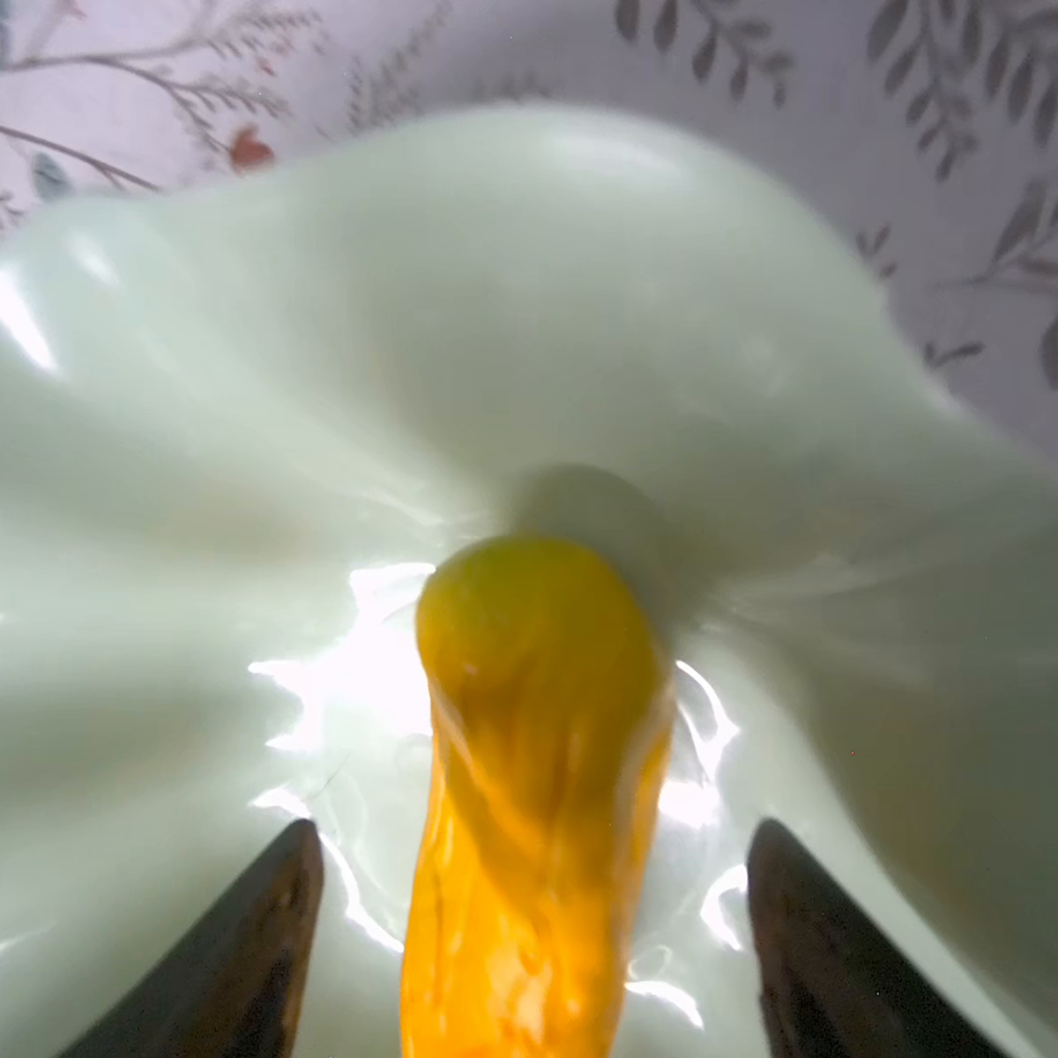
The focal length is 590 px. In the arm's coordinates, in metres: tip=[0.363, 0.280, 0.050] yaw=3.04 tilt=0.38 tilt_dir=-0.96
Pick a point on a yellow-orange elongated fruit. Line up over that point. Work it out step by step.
Yellow-orange elongated fruit: pixel (540, 651)
Going straight down, the gripper lands at: (530, 855)
Offset right in the image: about 0.003 m
Offset up in the image: about 0.033 m
Image right, in the arm's axes = (cos(yaw), sin(yaw)) = (cos(3.04), sin(3.04)) = (-0.995, 0.101)
Image up, in the arm's axes = (-sin(yaw), cos(yaw)) = (-0.101, -0.995)
Move = offset right * image right + offset up * image up = 0.003 * (-0.995, 0.101) + 0.033 * (-0.101, -0.995) = (-0.006, -0.033) m
Goal = tip + move = (0.363, 0.280) + (-0.006, -0.033) = (0.357, 0.247) m
Distance to move = sqrt((-0.006)^2 + (-0.033)^2) = 0.034 m
Lined up to begin with (within 0.02 m)? 0.034 >= 0.02, so no
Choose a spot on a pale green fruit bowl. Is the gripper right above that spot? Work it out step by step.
Pale green fruit bowl: pixel (246, 391)
Going straight down, the gripper lands at: (530, 855)
Offset right in the image: about -0.039 m
Offset up in the image: about 0.068 m
Image right, in the arm's axes = (cos(yaw), sin(yaw)) = (cos(3.04), sin(3.04)) = (-0.995, 0.101)
Image up, in the arm's axes = (-sin(yaw), cos(yaw)) = (-0.101, -0.995)
Move = offset right * image right + offset up * image up = -0.039 * (-0.995, 0.101) + 0.068 * (-0.101, -0.995) = (0.032, -0.072) m
Goal = tip + move = (0.363, 0.280) + (0.032, -0.072) = (0.395, 0.208) m
Distance to move = sqrt(0.032^2 + (-0.072)^2) = 0.079 m
Lined up (within 0.02 m)? 0.079 >= 0.02, so no
